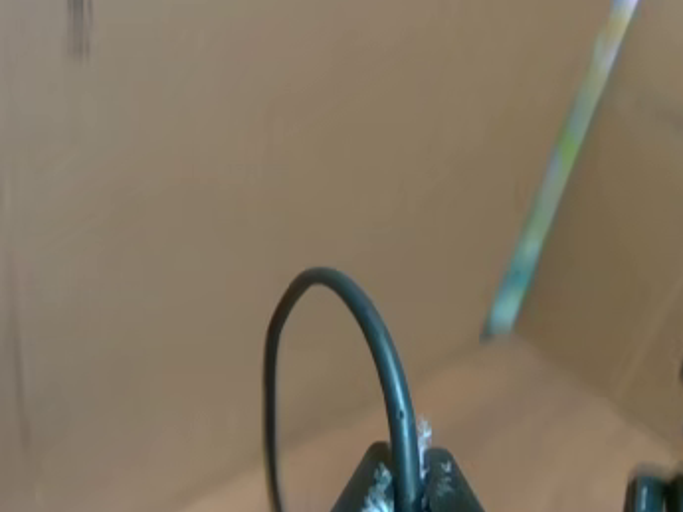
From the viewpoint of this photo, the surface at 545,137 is 34.3 inches away.
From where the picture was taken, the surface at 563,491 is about 32.4 inches away.
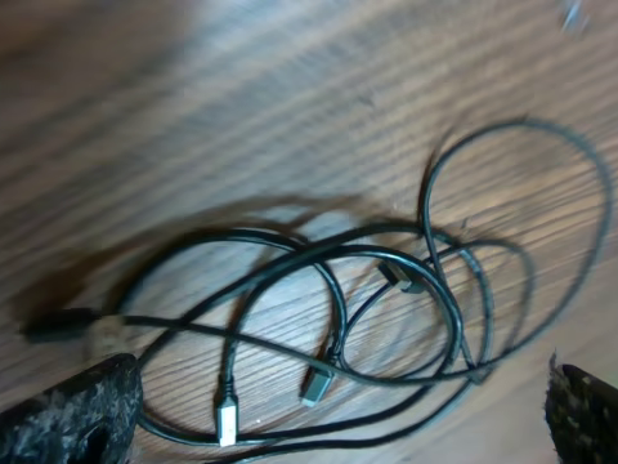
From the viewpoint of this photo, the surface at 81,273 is 6.3 inches away.
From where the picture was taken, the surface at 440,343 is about 9.5 inches away.
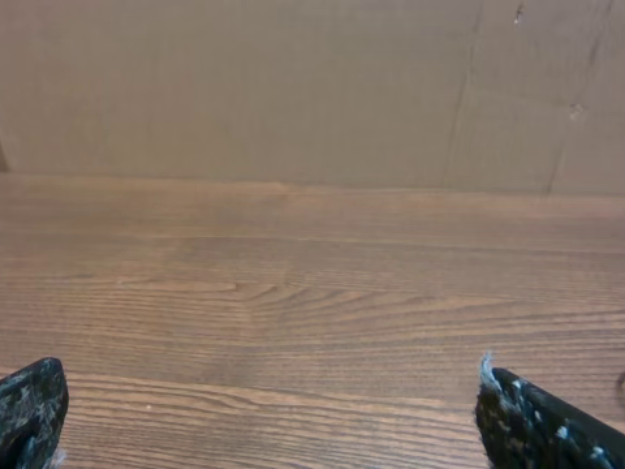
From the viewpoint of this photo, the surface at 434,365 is 12.8 inches away.
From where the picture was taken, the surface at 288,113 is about 23.0 inches away.
